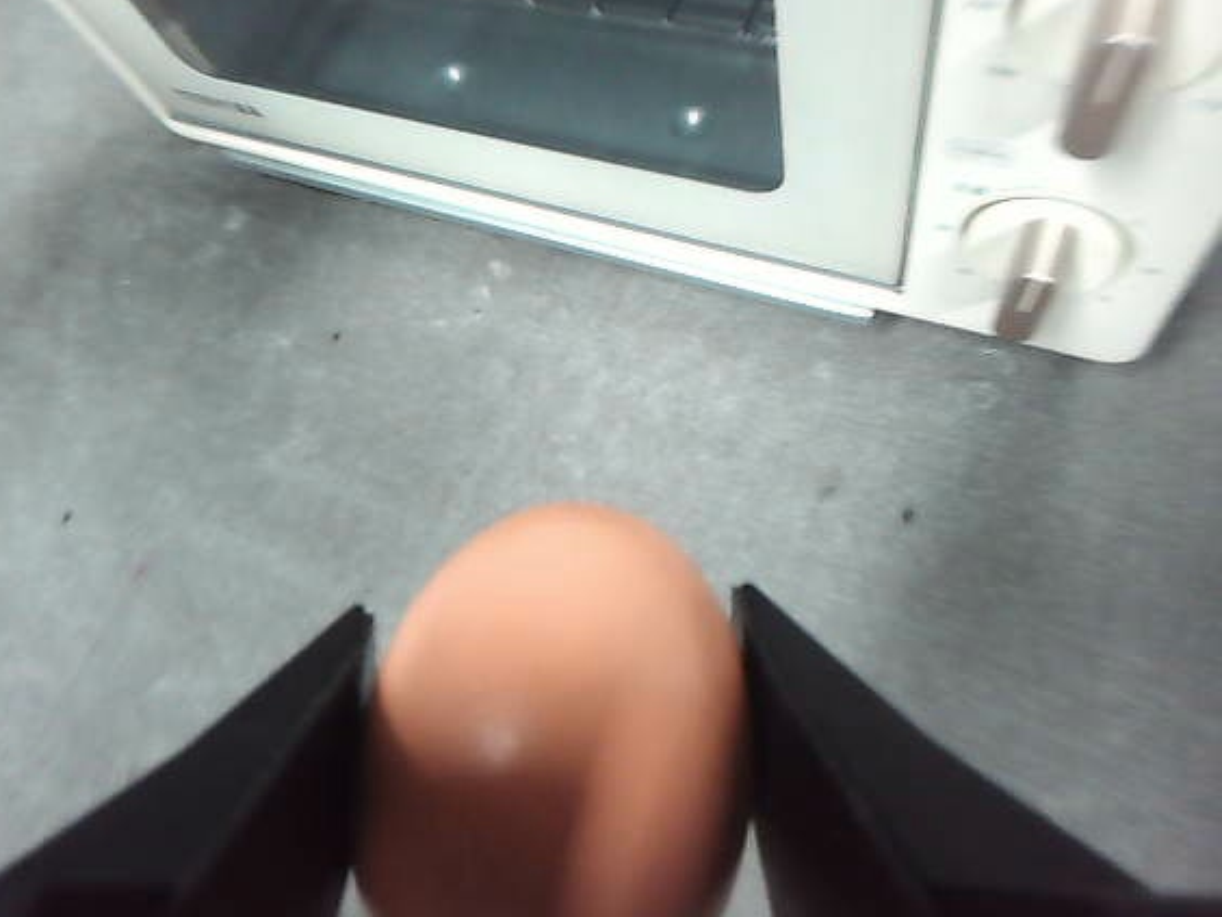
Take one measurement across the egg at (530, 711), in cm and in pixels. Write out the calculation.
Real size ~ 3.8 cm
Edges: (371, 711), (744, 711)
Size in pixels = 744 - 371 = 373 px
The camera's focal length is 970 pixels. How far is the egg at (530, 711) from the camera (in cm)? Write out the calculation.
Distance from the camera = focal length * real size / size in pixels = 970 * 3.8 / 373 = 9.9 cm
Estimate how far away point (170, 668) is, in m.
0.337
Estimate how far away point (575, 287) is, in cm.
35.9
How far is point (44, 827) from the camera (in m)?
0.325
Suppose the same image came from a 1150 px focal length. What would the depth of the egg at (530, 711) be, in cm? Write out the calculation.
Distance from the camera = focal length * real size / size in pixels = 1150 * 3.8 / 373 = 11.7 cm
